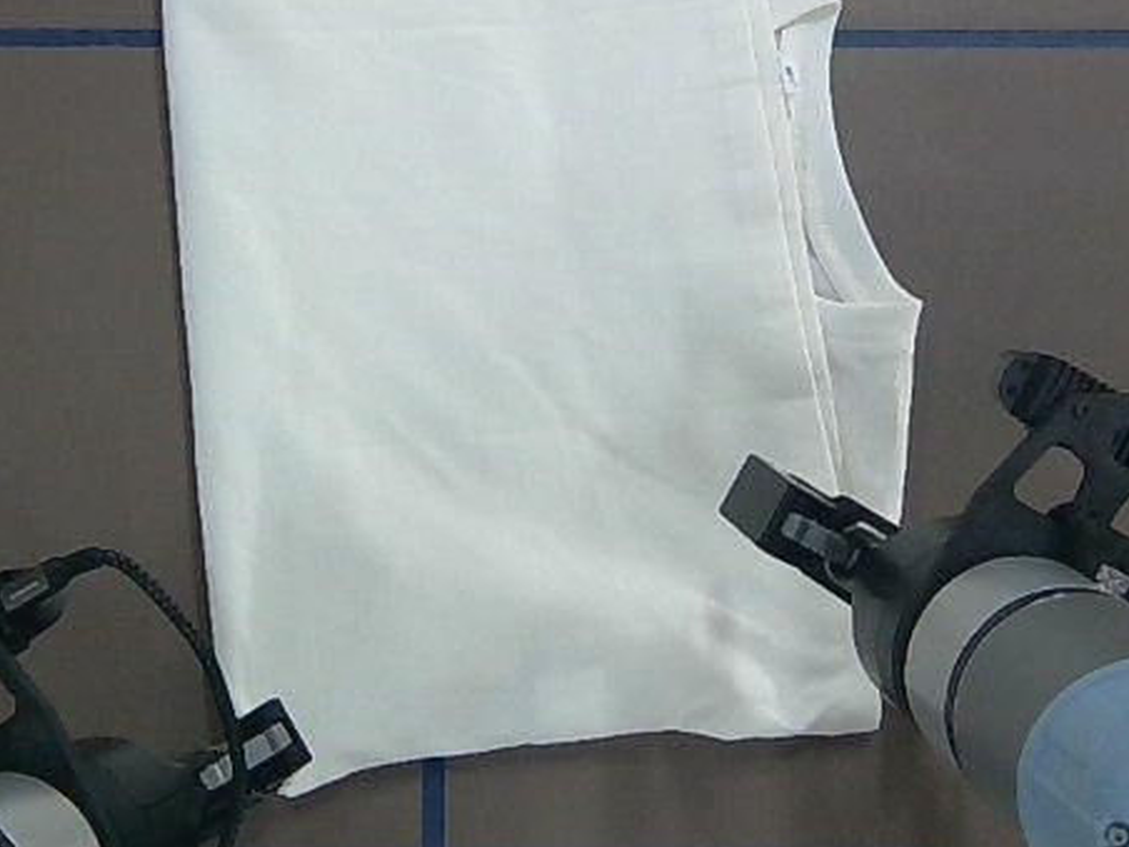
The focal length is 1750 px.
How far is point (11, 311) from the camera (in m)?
0.850
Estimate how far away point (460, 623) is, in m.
0.770
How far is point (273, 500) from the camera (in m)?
0.799
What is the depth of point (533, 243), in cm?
85.3
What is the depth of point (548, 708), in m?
0.765
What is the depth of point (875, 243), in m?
0.858
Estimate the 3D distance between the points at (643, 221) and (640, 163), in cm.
3.2
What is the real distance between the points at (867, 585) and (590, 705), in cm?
19.1
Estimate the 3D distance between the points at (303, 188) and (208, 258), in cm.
5.9
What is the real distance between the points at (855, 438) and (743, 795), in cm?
17.1
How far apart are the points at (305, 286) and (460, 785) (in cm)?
24.1
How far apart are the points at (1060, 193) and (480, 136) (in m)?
0.290
